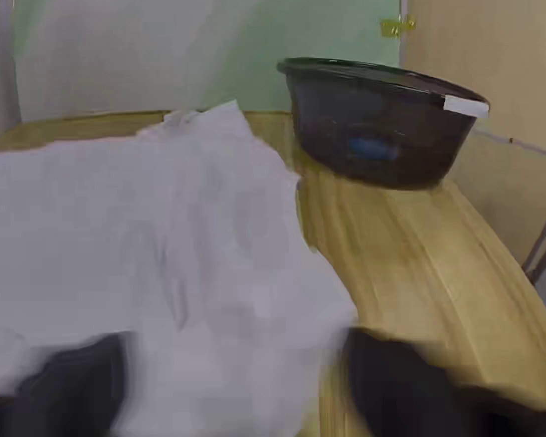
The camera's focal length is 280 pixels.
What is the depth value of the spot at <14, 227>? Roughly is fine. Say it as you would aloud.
twenty-four centimetres

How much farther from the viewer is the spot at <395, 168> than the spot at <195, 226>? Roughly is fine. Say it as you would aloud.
eleven centimetres

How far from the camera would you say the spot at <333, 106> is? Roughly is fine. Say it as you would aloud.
thirty-five centimetres

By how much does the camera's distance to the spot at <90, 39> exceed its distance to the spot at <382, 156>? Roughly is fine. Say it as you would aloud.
nineteen centimetres

